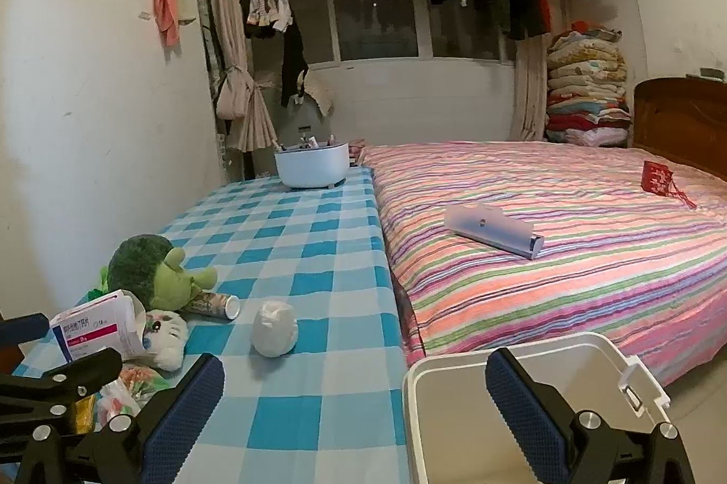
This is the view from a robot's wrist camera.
Edge to edge, how wide is the crumpled white tissue (meters)? Answer: About 0.04 m.
What's the distance to the empty white bin from the camera position (meters)? Answer: About 0.30 m.
